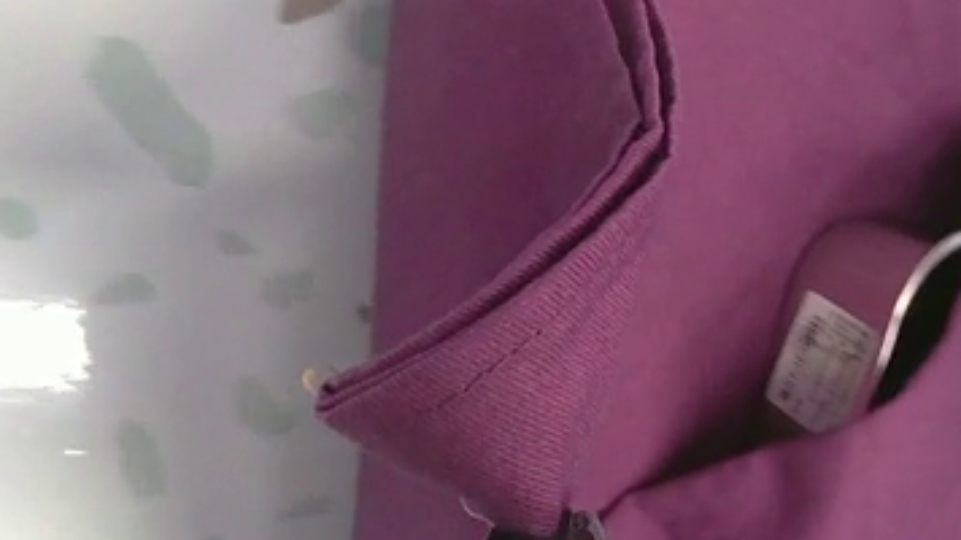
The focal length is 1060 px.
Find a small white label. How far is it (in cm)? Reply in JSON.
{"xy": [824, 371], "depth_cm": 32.6}
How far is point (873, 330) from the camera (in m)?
0.31
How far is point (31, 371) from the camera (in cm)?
19.7
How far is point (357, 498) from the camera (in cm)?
25.6
